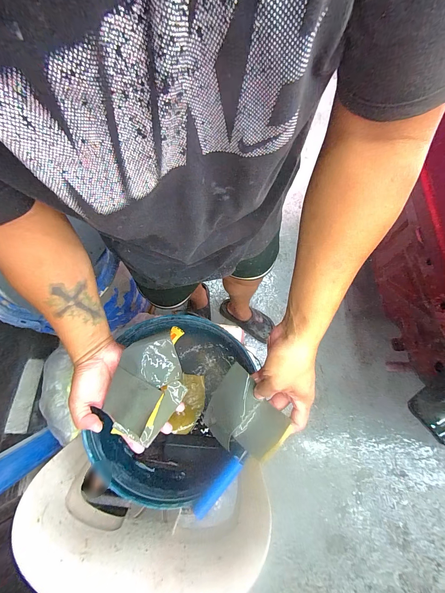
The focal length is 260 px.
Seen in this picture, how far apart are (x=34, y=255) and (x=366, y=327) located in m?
1.351

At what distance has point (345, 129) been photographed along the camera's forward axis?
24.2cm

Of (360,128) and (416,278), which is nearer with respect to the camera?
(360,128)

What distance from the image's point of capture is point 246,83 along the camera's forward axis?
0.181 meters

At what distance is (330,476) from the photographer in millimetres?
1089

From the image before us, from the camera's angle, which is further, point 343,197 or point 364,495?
point 364,495

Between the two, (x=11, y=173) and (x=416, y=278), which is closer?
(x=11, y=173)

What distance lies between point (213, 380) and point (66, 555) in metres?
0.321

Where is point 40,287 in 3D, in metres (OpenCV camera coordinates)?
(-0.239, -0.012, 0.339)

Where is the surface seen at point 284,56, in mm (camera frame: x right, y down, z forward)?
(38, -149, 160)

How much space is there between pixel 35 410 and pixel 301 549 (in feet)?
3.940

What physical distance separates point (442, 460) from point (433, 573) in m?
0.421

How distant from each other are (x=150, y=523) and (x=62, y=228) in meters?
0.487

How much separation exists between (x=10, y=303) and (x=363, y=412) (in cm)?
139.6

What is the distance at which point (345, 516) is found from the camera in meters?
1.057

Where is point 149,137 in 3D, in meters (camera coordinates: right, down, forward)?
(-0.060, -0.130, 0.211)

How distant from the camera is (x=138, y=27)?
0.512 ft

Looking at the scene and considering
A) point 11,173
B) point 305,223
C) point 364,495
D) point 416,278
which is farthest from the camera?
point 364,495

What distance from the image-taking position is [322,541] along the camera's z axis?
1047mm

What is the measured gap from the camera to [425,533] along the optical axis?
1066mm

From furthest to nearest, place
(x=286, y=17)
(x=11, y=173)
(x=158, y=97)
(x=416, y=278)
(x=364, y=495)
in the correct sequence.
1. (x=364, y=495)
2. (x=416, y=278)
3. (x=11, y=173)
4. (x=158, y=97)
5. (x=286, y=17)

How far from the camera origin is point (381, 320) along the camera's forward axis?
4.028ft

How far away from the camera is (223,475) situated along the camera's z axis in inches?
15.20
